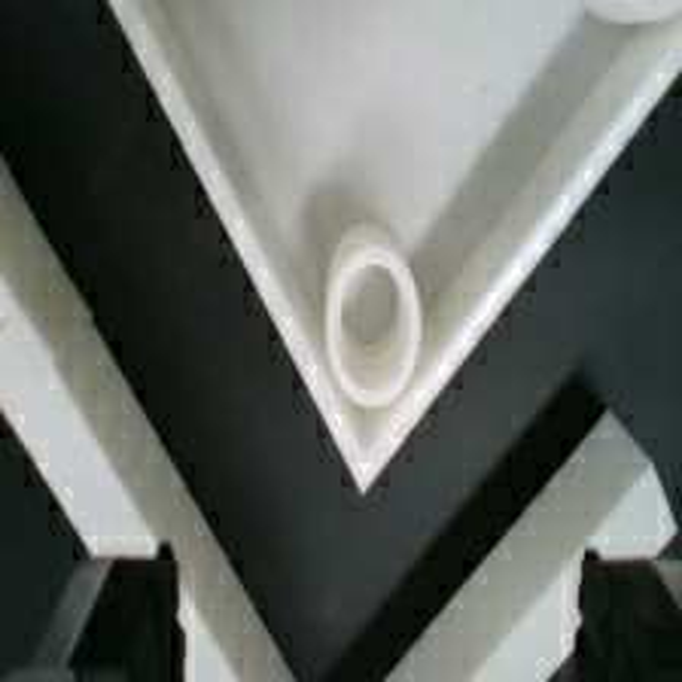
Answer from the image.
What is the depth value of the spot at pixel (299, 50)? Give it in millimeters. Tell me briefly. Answer: It's 173 mm away.
From this vantage point, how far off is the spot at pixel (336, 98)? Give it in millimeters. Tell me briefly. Answer: Maybe 176 mm.
please estimate depth for the spot at pixel (156, 296)
Give it in millimeters. Tell me briefly. Answer: Depth: 186 mm.
The spot at pixel (147, 522): more than 400 mm from the lens or not? Return a boolean. Answer: False
